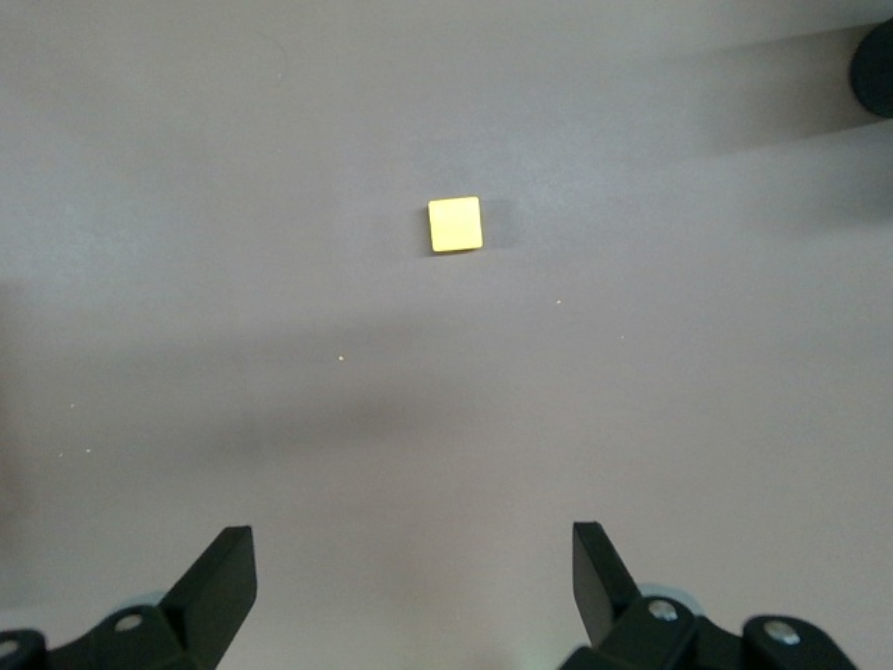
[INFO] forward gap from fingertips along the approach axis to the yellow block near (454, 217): 14.8 in
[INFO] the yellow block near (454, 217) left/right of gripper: Right
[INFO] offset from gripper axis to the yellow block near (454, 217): Right by 0.7 in; up by 5.2 in
